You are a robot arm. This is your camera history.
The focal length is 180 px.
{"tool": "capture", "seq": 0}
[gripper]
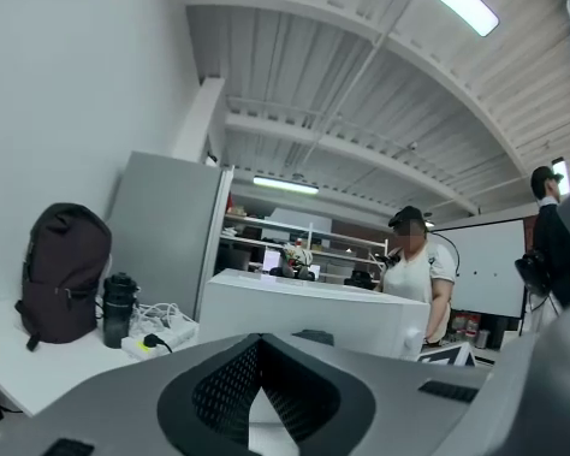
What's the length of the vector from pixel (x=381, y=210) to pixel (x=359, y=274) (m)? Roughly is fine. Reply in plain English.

The 3D distance between pixel (x=381, y=210) and pixel (x=359, y=274) comes to 2.5m.

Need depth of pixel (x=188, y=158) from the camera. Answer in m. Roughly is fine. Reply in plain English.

In this image, the depth of pixel (x=188, y=158) is roughly 1.4m.

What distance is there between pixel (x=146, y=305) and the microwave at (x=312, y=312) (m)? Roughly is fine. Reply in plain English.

Going straight from pixel (x=146, y=305) to the microwave at (x=312, y=312) covers 0.9m.

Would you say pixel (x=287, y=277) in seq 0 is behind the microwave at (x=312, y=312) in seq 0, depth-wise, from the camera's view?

Yes.

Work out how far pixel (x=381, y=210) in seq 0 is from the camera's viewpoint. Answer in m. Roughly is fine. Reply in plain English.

The depth of pixel (x=381, y=210) in seq 0 is 4.6m.

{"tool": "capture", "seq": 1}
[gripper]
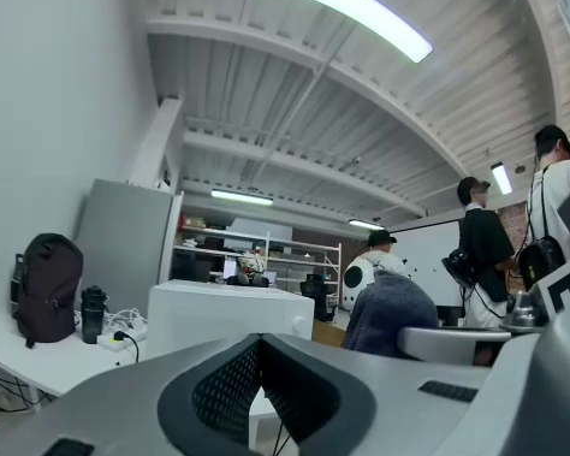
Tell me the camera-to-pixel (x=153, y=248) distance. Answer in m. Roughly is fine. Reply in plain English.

In camera coordinates, pixel (x=153, y=248) has a depth of 0.9m.

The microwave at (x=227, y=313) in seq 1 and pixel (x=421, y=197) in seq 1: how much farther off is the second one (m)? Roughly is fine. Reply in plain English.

Seen from the camera, pixel (x=421, y=197) in seq 1 lies further off than the microwave at (x=227, y=313) in seq 1 by about 3.5m.

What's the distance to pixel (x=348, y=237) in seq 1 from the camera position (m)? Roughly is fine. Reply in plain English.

Pixel (x=348, y=237) in seq 1 lies at roughly 5.4m from the camera.

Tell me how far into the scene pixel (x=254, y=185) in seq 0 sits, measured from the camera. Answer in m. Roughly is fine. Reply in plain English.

The z-distance from the camera to pixel (x=254, y=185) in seq 0 is 4.2m.

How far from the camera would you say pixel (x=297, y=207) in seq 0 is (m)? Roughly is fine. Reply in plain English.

Seen from the camera, pixel (x=297, y=207) in seq 0 lies at a depth of 4.5m.

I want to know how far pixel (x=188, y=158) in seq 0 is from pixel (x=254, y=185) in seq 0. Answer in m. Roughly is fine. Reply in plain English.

The segment joining pixel (x=188, y=158) in seq 0 and pixel (x=254, y=185) in seq 0 has a length of 2.8m.

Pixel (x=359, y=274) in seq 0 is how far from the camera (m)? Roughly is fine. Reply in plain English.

The depth of pixel (x=359, y=274) in seq 0 is 2.8m.

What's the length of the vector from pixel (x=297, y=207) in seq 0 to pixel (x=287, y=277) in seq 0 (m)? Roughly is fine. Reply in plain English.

A string stretched from pixel (x=297, y=207) in seq 0 to pixel (x=287, y=277) in seq 0 would measure 2.8m.

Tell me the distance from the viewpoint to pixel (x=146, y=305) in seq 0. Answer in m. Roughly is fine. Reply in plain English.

Pixel (x=146, y=305) in seq 0 has a depth from the camera of 0.7m.

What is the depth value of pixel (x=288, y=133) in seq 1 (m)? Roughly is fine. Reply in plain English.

Relative to the camera, pixel (x=288, y=133) in seq 1 sits at a depth of 2.4m.

